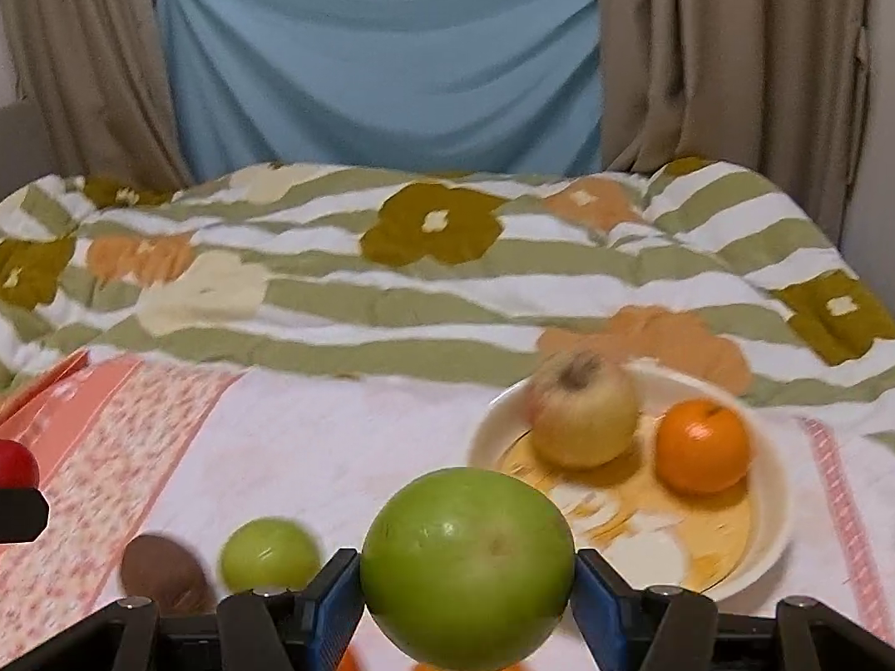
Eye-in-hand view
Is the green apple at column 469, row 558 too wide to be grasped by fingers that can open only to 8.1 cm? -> no
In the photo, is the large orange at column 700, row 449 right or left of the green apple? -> right
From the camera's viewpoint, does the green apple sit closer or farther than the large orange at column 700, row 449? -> closer
